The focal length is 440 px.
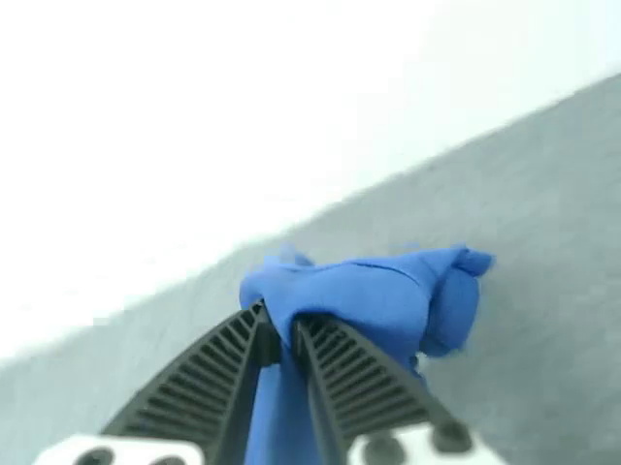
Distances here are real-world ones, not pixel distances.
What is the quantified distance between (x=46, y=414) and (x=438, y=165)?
52.3 centimetres

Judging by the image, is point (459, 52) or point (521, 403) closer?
point (521, 403)

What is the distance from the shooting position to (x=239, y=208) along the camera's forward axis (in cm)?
54.4

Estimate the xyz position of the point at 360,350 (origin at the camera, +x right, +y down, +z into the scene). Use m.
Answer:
(0.012, 0.027, 0.102)

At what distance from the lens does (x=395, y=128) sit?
0.51 meters

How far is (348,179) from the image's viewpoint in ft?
1.80

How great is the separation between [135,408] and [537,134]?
50.1cm

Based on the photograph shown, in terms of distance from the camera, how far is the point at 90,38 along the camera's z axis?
38.6 centimetres

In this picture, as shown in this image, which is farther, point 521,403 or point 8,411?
point 8,411

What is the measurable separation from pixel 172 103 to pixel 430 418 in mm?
425

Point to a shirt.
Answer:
(388, 291)

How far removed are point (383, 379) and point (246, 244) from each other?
1.496 ft

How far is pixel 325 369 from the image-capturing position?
0.322 ft

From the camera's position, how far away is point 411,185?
1.635ft

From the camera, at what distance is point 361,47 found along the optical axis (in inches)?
17.16

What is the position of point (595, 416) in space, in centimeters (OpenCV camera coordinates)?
(20.0, 12.7, 30.5)

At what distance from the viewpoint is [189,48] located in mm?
407

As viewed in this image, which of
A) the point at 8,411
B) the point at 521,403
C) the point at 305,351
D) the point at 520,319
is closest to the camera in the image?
the point at 305,351
